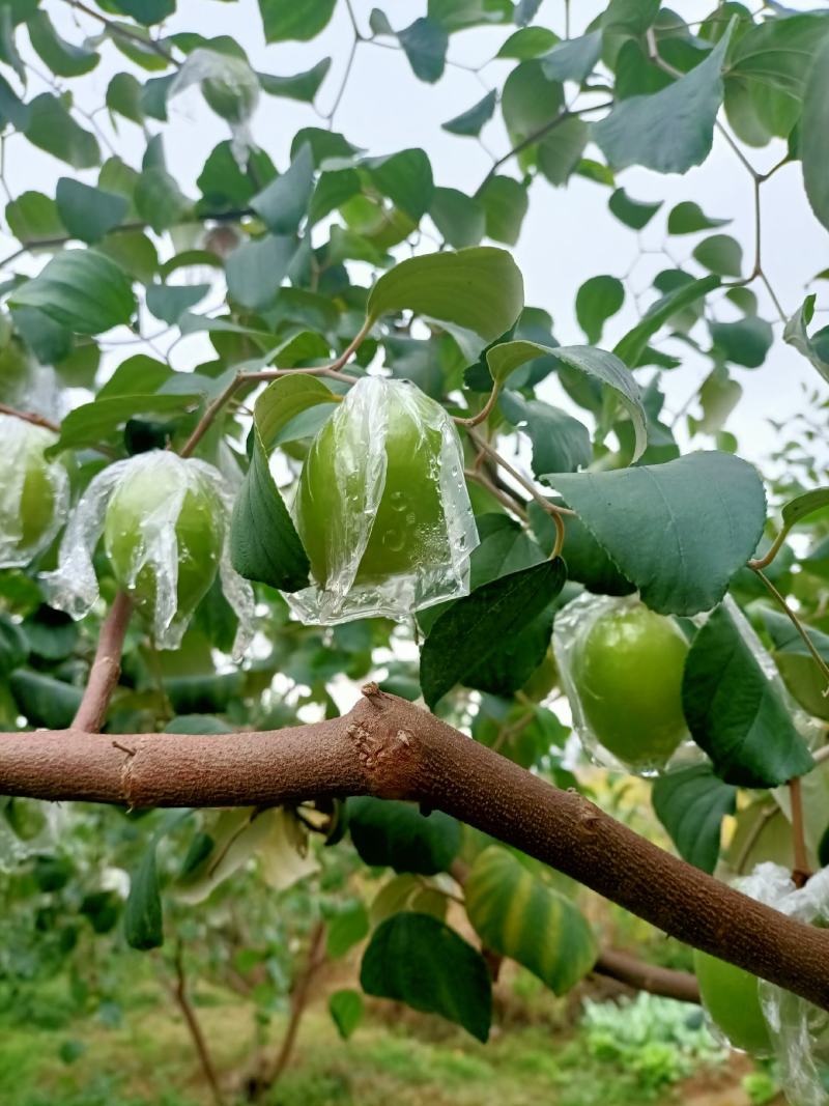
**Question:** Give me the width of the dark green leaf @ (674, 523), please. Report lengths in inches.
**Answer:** 2.3 inches

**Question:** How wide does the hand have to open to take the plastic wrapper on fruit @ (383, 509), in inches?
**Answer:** 2.5 inches

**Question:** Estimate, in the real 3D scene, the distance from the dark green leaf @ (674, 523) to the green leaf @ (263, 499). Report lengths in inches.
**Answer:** 5.0 inches

